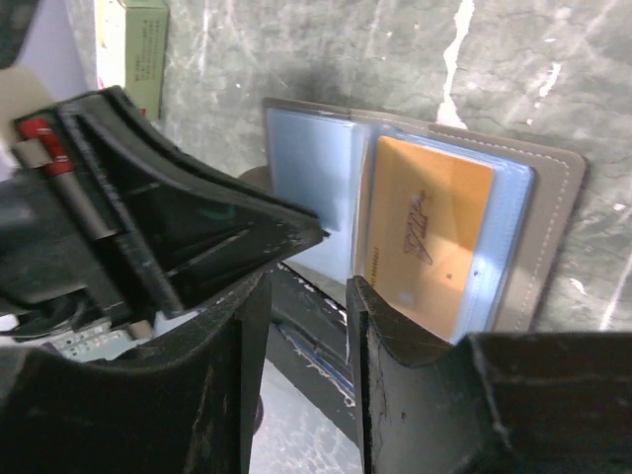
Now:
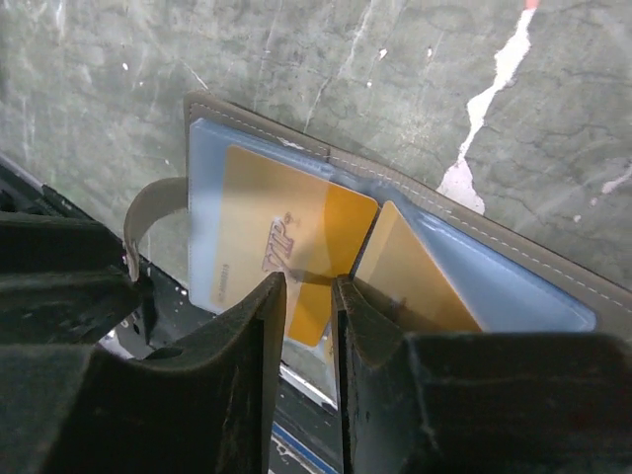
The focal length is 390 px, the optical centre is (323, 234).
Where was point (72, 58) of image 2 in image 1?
[207, 88]
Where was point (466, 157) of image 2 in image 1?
[450, 94]
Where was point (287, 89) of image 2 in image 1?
[335, 74]
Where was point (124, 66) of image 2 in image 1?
[238, 85]
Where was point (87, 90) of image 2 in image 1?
[214, 108]
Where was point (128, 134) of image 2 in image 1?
[239, 135]
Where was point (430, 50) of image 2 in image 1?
[416, 25]
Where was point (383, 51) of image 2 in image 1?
[389, 33]
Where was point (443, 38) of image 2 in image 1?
[423, 14]
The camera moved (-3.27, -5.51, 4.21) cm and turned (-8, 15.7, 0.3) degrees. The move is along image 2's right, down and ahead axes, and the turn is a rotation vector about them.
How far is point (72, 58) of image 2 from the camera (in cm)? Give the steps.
Match in image 1: (207, 88)
Lens distortion: small
Without the rotation = (207, 88) rotated by (8, -15.7, -0.3) degrees = (61, -4)
Disparity in y = -4 - 58 = -62 px
Pixels from centre = -4 - 234 = -238 px
Depth = (focal length · move down - pixels from centre · move ahead) / disparity = (390 · (-5.51) - (-238) · 4.21) / (-62) = (-2148.9 - (-1001.98)) / (-62) = -1146.92 / (-62) = 18.5 cm
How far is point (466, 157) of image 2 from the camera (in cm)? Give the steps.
Match in image 1: (450, 94)
Lens distortion: small
Without the rotation = (450, 94) rotated by (8, -15.7, -0.3) degrees = (342, 37)
Disparity in x = 342 - 466 = -124 px
Pixels from centre = 342 - 323 = 19 px
Depth = (focal length · move right - pixels from centre · move ahead) / disparity = (390 · (-3.27) - 19 · 4.21) / (-124) = (-1275.3 - 79.99) / (-124) = -1355.29 / (-124) = 10.9 cm
